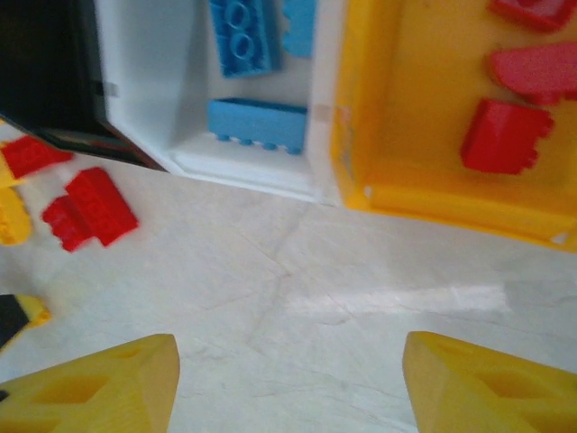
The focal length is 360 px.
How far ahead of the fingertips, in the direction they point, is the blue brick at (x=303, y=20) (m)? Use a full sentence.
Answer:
To be level with the blue brick at (x=303, y=20), the gripper must still advance 0.134m.
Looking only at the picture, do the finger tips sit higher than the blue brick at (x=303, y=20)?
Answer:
No.
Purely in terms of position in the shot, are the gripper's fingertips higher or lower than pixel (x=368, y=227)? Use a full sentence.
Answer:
The gripper's fingertips are lower in the shot.
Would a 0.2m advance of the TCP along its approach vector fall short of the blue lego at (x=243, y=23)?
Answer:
no
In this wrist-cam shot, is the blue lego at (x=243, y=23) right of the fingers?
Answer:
no
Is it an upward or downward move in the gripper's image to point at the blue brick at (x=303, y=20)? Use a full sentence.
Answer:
To face the blue brick at (x=303, y=20) head-on, the arm should shift in its camera frame up.
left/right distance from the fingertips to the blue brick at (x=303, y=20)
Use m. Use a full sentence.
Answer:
Lining my fingers up with the blue brick at (x=303, y=20) takes a sideways move of 0.007m to the right.
